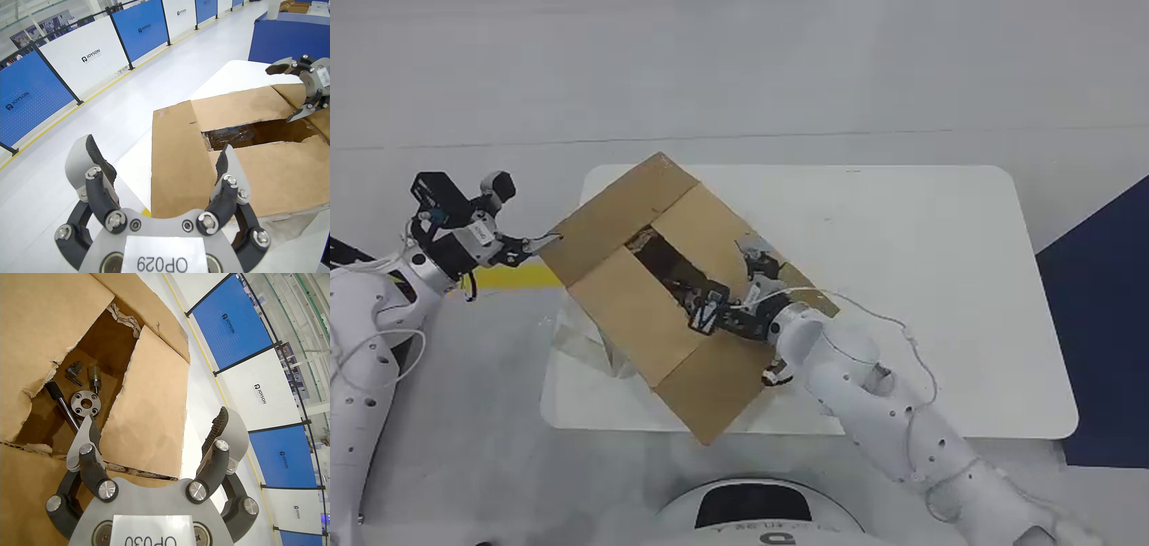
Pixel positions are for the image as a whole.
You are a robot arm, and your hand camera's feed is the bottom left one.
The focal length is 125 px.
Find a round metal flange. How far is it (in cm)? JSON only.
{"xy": [85, 403], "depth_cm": 25.8}
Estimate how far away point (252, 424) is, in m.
2.386
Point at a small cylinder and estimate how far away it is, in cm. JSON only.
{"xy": [94, 375], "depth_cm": 27.6}
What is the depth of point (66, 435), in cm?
22.7
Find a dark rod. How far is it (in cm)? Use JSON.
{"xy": [61, 402], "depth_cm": 21.3}
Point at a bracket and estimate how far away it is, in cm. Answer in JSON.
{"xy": [73, 371], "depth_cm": 25.5}
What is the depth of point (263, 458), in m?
2.422
